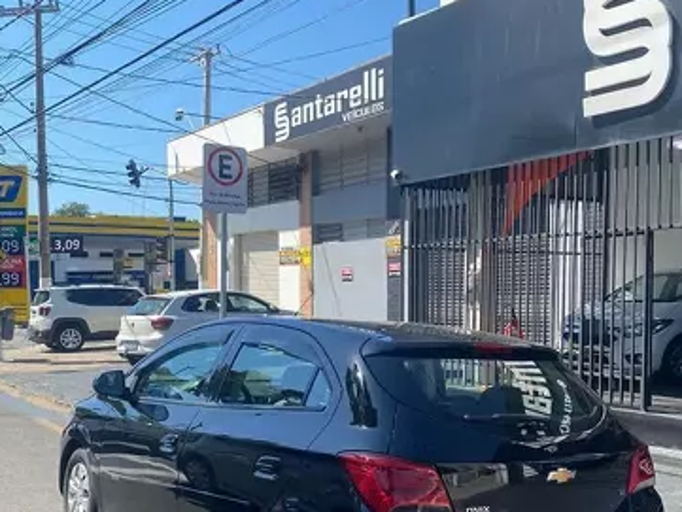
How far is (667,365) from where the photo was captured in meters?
11.3

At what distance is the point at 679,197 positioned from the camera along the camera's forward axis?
8.69 m

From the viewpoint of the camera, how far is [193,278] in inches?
1855

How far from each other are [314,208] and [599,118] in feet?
37.5

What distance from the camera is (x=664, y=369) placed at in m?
11.3

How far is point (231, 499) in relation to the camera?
398cm

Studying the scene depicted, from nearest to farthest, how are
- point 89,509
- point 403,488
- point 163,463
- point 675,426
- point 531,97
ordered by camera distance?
point 403,488
point 163,463
point 89,509
point 675,426
point 531,97

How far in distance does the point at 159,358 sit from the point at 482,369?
227 cm

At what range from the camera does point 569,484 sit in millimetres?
3501

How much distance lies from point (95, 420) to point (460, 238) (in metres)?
6.54

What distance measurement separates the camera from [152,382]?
5.26m

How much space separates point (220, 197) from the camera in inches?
362

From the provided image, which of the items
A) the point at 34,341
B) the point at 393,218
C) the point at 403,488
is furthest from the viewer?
the point at 34,341

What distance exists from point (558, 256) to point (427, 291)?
85.1 inches

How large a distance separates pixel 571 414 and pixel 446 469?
0.85 m

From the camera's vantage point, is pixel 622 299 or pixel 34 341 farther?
pixel 34 341

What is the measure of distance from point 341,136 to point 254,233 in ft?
17.7

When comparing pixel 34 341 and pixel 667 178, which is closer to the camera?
pixel 667 178

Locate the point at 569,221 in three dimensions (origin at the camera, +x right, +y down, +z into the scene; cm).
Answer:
(252, -37, 987)

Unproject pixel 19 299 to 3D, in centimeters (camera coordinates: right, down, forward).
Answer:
(-775, 107, 2173)

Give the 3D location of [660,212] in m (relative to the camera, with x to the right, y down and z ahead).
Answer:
(3.17, -0.43, 8.85)

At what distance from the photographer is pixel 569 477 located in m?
3.51

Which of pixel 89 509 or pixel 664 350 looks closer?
pixel 89 509
